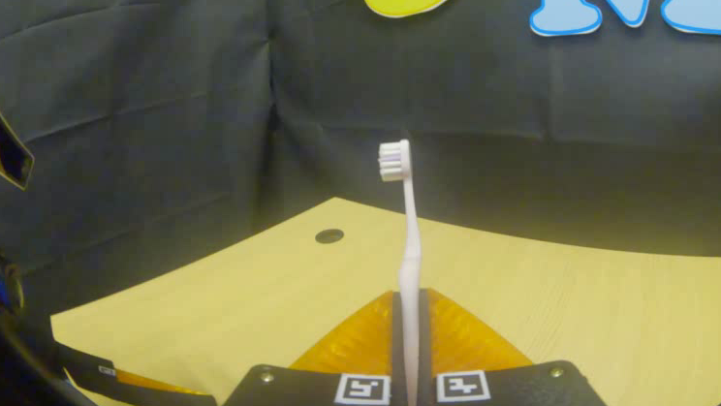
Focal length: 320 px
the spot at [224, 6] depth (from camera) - 695 millimetres
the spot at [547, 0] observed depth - 298 millimetres
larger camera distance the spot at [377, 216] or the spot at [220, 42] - the spot at [220, 42]
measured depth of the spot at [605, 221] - 366 millimetres
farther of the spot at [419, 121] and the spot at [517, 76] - the spot at [419, 121]
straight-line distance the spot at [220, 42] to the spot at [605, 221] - 1047 millimetres
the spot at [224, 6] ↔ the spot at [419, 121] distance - 733 millimetres
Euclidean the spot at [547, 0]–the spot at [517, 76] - 150 millimetres
